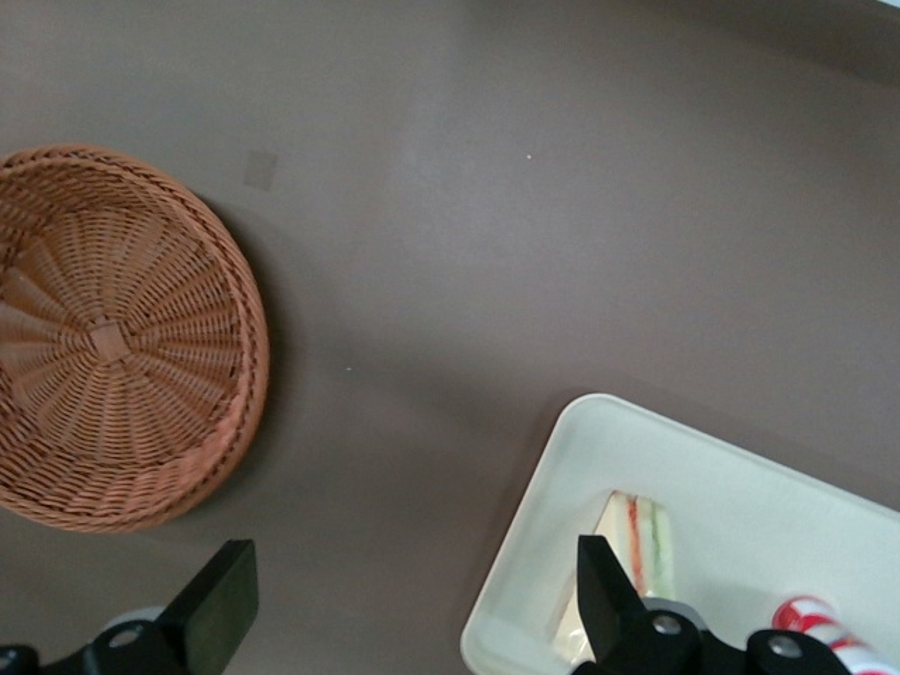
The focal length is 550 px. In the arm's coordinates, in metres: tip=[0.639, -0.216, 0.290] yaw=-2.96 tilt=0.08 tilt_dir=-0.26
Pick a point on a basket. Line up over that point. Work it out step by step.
Basket: pixel (135, 343)
Where the gripper would land: (462, 363)
Error right in the image ≈ -0.271 m
Error up in the image ≈ 0.017 m
Image right, in the arm's axes = (cos(yaw), sin(yaw)) = (cos(-2.96), sin(-2.96)) = (-0.984, -0.181)
Image up, in the arm's axes = (-sin(yaw), cos(yaw)) = (0.181, -0.984)
Move = error right × image right + error up × image up = -0.271 × (-0.984, -0.181) + 0.017 × (0.181, -0.984) = (0.270, 0.032) m
Target = tip + move = (0.639, -0.216) + (0.270, 0.032) = (0.909, -0.184) m
Length of the move = √(0.270² + 0.032²) = 0.272 m
Already lined up (within 0.02 m)? 0.272 ≥ 0.02, so no
